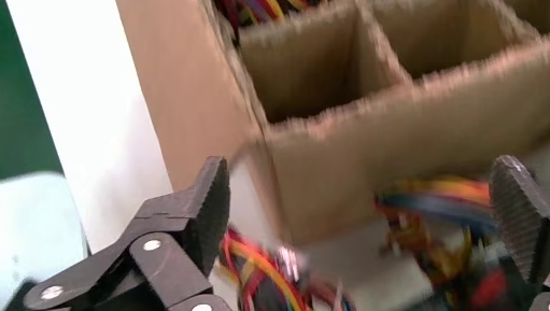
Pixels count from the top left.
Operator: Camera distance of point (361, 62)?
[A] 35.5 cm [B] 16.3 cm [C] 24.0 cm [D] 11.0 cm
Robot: [A] 35.5 cm
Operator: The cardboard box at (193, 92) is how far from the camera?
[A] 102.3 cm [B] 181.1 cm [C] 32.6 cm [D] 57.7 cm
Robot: [C] 32.6 cm
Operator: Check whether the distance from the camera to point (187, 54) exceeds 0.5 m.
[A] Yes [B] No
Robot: [B] No
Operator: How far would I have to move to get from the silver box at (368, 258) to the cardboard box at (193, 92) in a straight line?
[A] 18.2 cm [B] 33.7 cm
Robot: [A] 18.2 cm
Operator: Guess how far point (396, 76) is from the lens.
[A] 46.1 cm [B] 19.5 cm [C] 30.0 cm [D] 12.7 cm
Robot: [C] 30.0 cm
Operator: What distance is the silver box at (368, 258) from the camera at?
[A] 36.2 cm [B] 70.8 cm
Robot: [A] 36.2 cm
